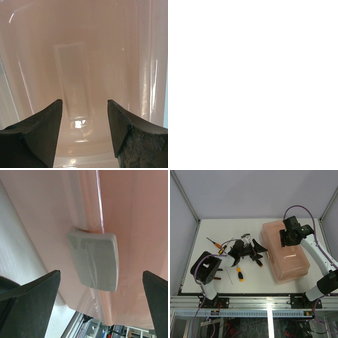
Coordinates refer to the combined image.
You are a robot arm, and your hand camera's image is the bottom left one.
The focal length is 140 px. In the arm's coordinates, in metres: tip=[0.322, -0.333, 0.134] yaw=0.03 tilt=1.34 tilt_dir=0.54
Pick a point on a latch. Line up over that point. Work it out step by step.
Latch: at (95, 259)
Spot straight below the gripper: (12, 260)
Error right in the picture ≈ 0.009 m
Error up in the picture ≈ 0.011 m
Picture right, in the arm's axes = (cos(yaw), sin(yaw)) = (cos(0.03), sin(0.03)) = (1.000, 0.030)
Picture up, in the arm's axes = (-sin(yaw), cos(yaw)) = (-0.030, 1.000)
Move = error right · picture right + error up · picture up = 0.009 · (1.000, 0.030) + 0.011 · (-0.030, 1.000) = (0.009, 0.011) m
New position = tip + move = (0.322, -0.333) + (0.009, 0.011) = (0.331, -0.322) m
Distance to move = √(0.009² + 0.011²) = 0.014 m
Lined up already (within 0.02 m)? 0.014 < 0.02, so yes
